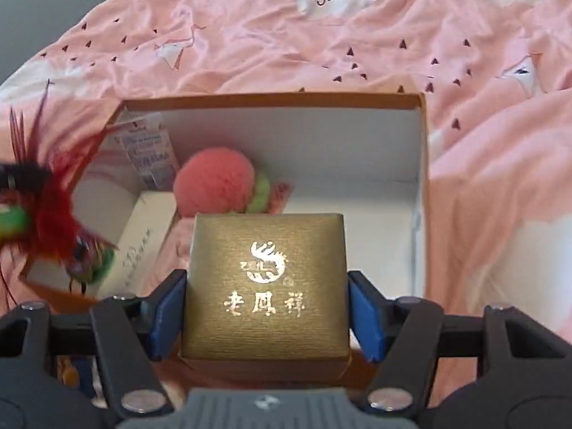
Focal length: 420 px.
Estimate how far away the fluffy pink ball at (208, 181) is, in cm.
41.0
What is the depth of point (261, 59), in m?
0.567
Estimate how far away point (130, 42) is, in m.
0.715
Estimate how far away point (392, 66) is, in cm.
53.4
